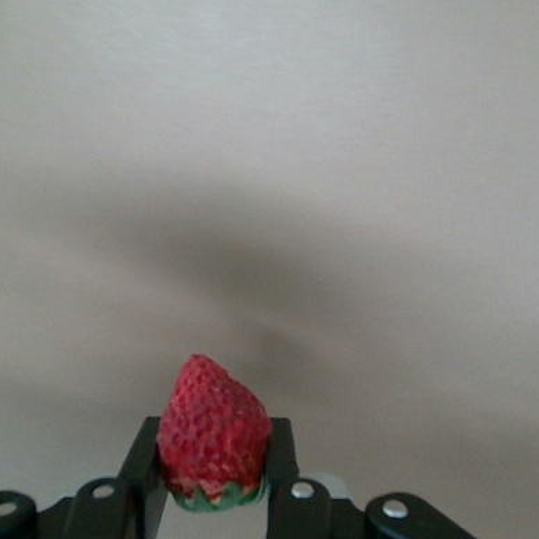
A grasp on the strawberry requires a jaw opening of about 3 cm.
